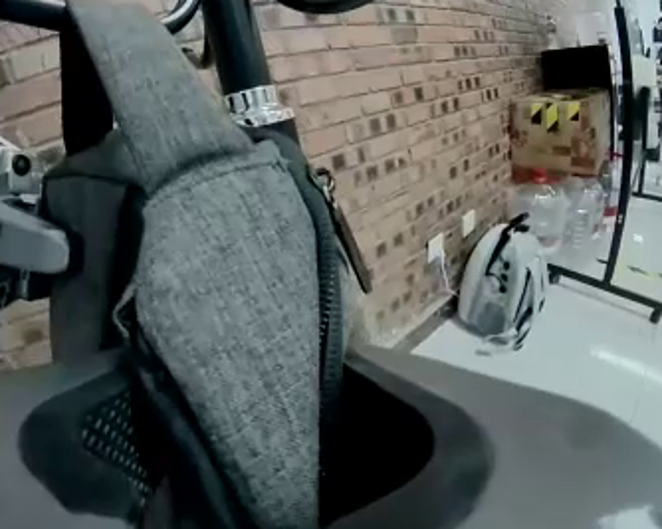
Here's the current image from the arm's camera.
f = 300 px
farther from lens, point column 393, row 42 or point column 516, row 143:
Point column 516, row 143.
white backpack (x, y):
column 498, row 276
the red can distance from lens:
No red can visible.
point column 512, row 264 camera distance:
104.9 cm.
